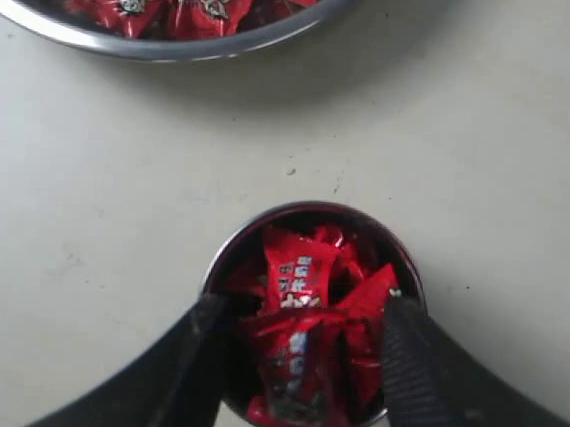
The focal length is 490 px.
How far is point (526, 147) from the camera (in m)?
0.227
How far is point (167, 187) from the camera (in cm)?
22.3
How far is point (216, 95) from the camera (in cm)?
22.8
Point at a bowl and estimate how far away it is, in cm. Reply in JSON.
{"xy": [22, 2], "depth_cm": 18.7}
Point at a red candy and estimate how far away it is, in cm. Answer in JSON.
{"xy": [208, 10], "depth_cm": 20.6}
